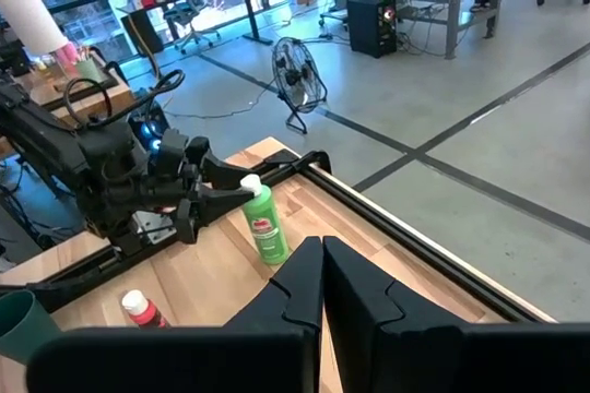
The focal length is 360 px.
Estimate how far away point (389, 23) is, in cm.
330.6
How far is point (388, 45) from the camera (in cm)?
343.4
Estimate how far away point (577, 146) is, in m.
1.939
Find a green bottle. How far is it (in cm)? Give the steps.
Position in the image: (258, 209)
Edges: (248, 224), (277, 215)
Apparent size = √((277 - 248)² + (224 - 215)²) = 30 px
Actual size ≈ 4.6 cm
Distance = focal length × actual size / apparent size = 360 × 4.6 / 30 = 55.2 cm
